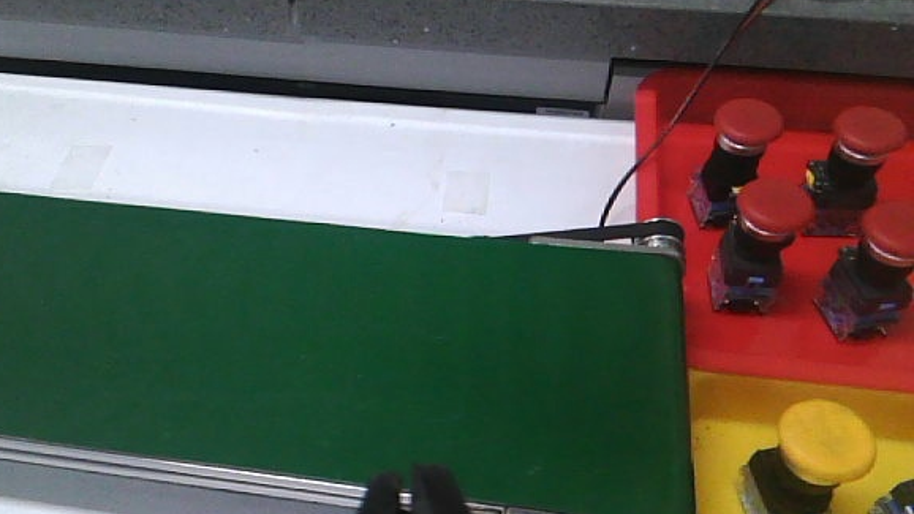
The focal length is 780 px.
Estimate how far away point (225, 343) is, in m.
0.376
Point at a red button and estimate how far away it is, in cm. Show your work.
Location: (750, 122)
Edges: (719, 110), (779, 134)
Apparent size = sqrt((779 - 719)**2 + (134 - 110)**2) = 65 px
True size ~ 3.5 cm
Distance from the camera = focal length * true size / apparent size = 780 * 3.5 / 65 = 42.0 cm
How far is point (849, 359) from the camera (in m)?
0.433
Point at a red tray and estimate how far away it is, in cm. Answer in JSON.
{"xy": [789, 343], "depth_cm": 44.2}
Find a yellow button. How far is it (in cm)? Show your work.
Location: (827, 446)
Edges: (827, 400), (827, 484)
Apparent size = 484 - 400 = 84 px
True size ~ 3.6 cm
Distance from the camera = focal length * true size / apparent size = 780 * 3.6 / 84 = 33.4 cm
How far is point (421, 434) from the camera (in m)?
0.343
